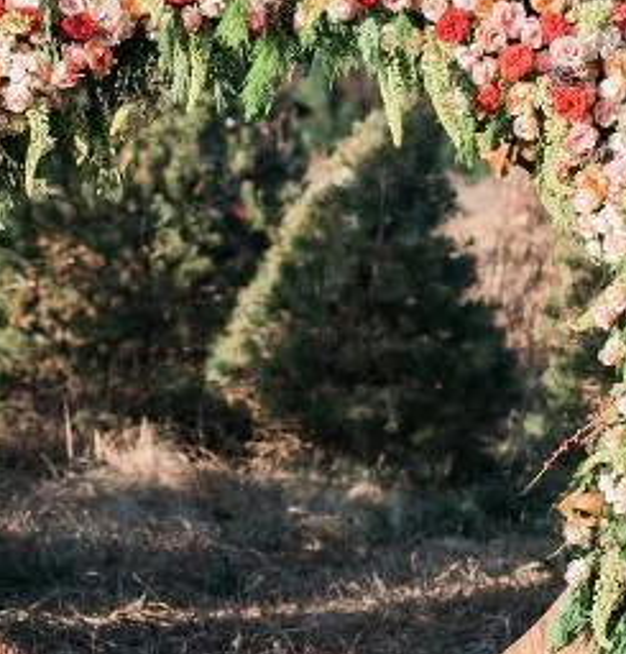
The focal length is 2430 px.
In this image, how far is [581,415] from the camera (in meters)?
9.33

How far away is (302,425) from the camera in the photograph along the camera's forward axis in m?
10.7

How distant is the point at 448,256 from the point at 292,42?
4.55 meters

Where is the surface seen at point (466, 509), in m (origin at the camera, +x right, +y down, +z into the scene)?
(0.64, 0.77, 10.22)

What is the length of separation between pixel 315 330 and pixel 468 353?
669 mm

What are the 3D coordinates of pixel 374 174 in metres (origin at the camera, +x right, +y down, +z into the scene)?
(0.26, -0.66, 10.50)

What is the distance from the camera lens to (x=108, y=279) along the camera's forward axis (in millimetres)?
11081

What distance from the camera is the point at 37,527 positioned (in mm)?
9348

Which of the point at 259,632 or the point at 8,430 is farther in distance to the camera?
the point at 8,430

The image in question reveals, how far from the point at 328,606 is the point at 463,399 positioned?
2077mm

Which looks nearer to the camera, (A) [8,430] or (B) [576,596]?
(B) [576,596]

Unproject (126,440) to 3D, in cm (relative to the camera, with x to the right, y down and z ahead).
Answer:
(-83, 51, 1085)

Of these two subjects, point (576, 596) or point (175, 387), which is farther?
point (175, 387)

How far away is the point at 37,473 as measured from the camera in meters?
10.6

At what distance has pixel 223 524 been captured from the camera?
32.0ft

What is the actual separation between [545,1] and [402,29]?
1.18 feet

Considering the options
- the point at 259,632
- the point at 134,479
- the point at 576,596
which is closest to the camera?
the point at 576,596

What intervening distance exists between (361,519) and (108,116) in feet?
12.9

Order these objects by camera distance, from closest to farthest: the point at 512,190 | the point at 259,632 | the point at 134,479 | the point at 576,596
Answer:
1. the point at 576,596
2. the point at 259,632
3. the point at 134,479
4. the point at 512,190

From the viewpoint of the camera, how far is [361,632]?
848 centimetres

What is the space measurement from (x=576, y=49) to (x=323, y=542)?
398cm

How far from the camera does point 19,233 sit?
11.0 m

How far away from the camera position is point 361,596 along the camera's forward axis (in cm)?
887
